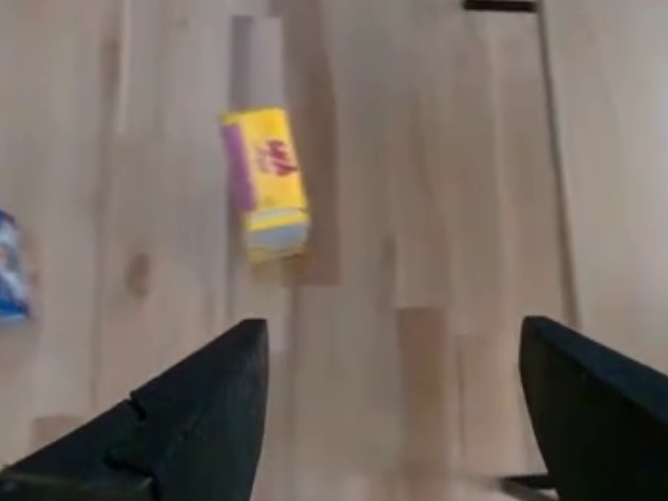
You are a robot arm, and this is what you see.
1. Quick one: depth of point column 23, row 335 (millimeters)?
454 mm.
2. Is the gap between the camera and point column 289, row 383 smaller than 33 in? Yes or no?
Yes.
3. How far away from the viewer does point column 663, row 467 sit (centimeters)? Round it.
7 cm.
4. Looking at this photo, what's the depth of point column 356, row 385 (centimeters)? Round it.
47 cm.
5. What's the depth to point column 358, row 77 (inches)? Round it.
21 in.
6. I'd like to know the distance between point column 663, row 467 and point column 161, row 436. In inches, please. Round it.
2 in.
